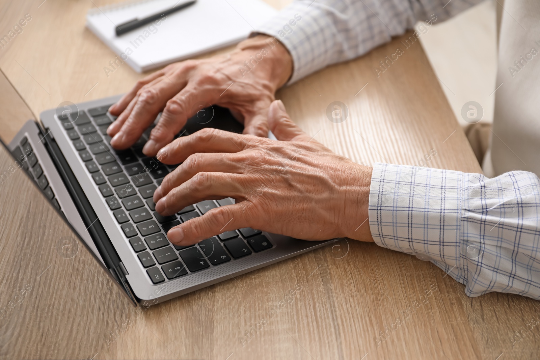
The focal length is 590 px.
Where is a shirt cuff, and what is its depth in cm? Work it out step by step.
Location: (418, 214)
Endpoints: (377, 163), (466, 281)
Size in pixels = sqrt((466 - 377)**2 + (281 - 163)**2) = 148 px
Physical size ~ 13.8 cm
Depth = focal length * physical size / size in pixels = 590 * 13.8 / 148 = 55.0 cm
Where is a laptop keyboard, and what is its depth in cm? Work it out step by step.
Location: (139, 205)
Endpoints: (60, 116), (217, 265)
Size in pixels = sqrt((217 - 60)**2 + (265 - 116)**2) = 216 px
Physical size ~ 21.2 cm
Depth = focal length * physical size / size in pixels = 590 * 21.2 / 216 = 57.9 cm
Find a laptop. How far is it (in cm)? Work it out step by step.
Location: (129, 203)
Endpoints: (21, 130), (248, 271)
Size in pixels = sqrt((248 - 21)**2 + (271 - 130)**2) = 267 px
Physical size ~ 26.0 cm
Depth = focal length * physical size / size in pixels = 590 * 26.0 / 267 = 57.5 cm
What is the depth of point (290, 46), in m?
0.751
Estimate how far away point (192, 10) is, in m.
0.847
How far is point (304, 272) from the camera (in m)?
0.534
